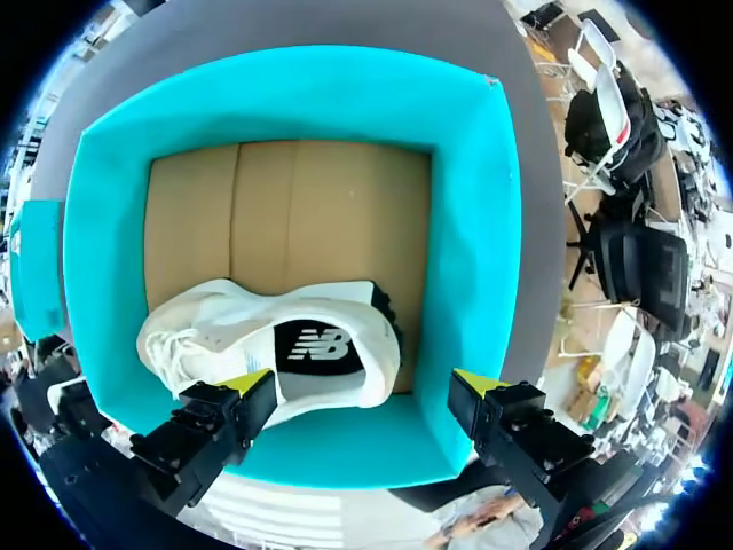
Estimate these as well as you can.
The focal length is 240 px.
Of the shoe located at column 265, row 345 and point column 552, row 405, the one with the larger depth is point column 552, row 405.
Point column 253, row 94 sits one hundred twenty-eight millimetres from the camera.
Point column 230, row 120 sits one hundred sixty-two millimetres from the camera.
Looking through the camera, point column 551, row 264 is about two hundred seventy-two millimetres away.
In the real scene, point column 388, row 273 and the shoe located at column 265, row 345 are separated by one hundred forty-five millimetres, point to point.
